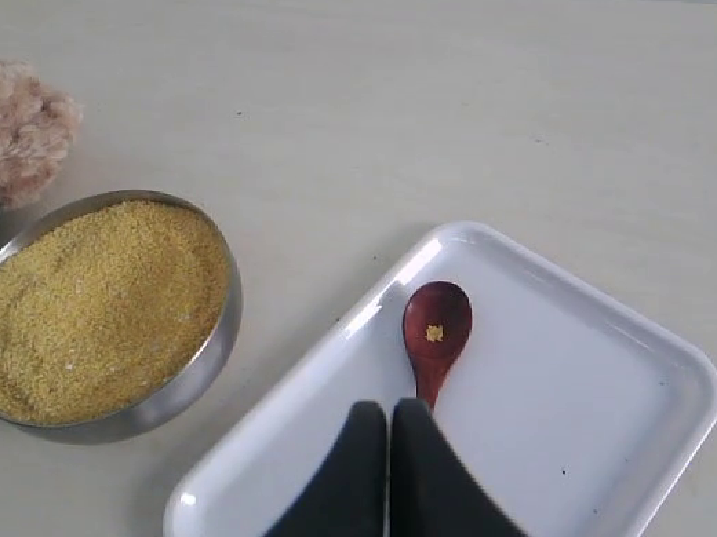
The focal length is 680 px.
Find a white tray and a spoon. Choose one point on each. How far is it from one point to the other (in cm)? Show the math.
White tray: at (607, 401), depth ≈ 38.1 cm
Spoon: at (439, 307), depth ≈ 41.5 cm
Difference across the image ≈ 10.4 cm
Depth difference = 41.5 − 38.1 = 3.4 cm
Straight-line distance = √(difference across the image² + depth difference²) = √(10.4² + 3.4²) = 10.9 cm
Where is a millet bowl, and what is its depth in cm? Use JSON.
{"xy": [138, 417], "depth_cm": 34.4}
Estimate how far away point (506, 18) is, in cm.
59.8
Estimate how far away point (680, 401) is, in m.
0.37
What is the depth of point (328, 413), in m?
0.40
